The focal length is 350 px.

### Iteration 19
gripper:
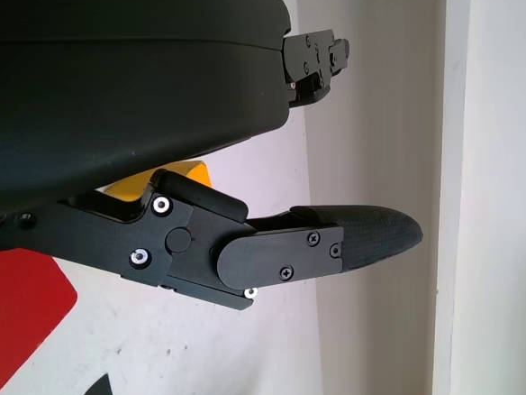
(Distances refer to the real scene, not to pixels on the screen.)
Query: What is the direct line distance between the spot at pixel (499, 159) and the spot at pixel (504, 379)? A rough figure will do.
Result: 38 cm

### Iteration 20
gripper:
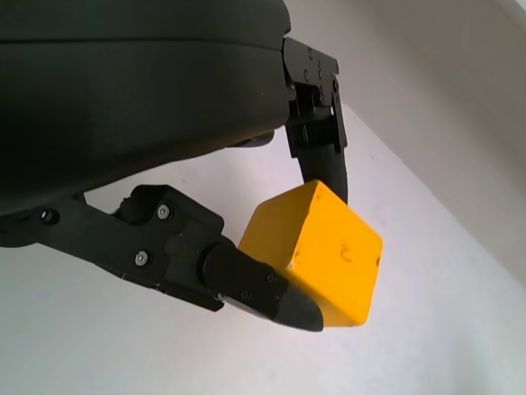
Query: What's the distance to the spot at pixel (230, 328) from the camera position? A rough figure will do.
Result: 20 cm
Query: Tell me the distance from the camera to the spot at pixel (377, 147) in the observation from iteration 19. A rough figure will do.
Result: 52 cm

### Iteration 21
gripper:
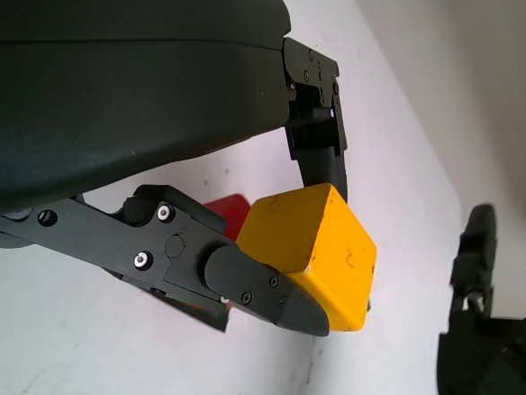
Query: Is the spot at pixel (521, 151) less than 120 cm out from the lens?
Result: yep
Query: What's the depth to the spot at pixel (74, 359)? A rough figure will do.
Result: 16 cm
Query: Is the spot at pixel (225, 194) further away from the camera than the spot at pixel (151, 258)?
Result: yep
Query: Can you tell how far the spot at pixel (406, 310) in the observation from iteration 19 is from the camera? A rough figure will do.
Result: 59 cm
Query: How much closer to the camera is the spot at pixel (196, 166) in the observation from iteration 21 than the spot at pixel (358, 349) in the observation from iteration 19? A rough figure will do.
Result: 43 cm
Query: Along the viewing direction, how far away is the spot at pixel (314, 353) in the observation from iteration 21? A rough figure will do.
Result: 31 cm
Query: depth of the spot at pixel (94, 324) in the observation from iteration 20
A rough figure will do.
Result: 16 cm
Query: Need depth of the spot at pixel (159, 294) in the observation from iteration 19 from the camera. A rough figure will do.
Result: 26 cm
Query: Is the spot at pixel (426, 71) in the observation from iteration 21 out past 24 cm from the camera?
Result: yep
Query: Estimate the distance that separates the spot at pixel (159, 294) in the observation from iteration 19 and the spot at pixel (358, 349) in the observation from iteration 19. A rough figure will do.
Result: 52 cm
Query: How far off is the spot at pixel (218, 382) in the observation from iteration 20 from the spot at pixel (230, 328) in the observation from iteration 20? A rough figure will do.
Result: 3 cm
